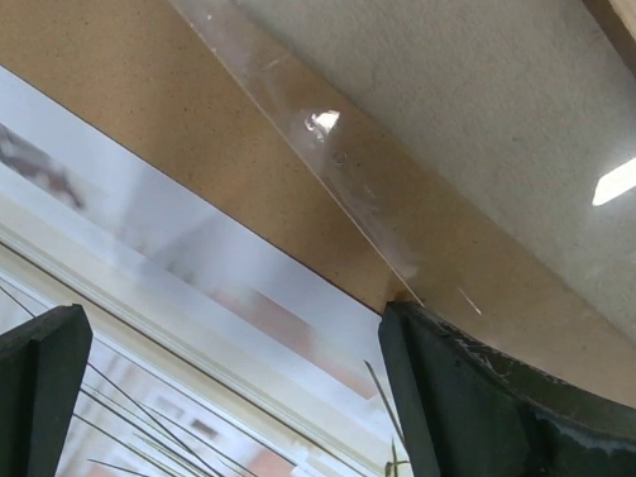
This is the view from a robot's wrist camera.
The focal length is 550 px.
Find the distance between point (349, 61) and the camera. approximately 130 millimeters
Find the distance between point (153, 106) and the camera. approximately 139 millimeters
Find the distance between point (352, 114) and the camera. approximately 133 millimeters
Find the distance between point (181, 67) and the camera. approximately 134 millimeters
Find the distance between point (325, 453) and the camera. approximately 183 millimeters
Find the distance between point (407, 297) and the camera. approximately 152 millimeters
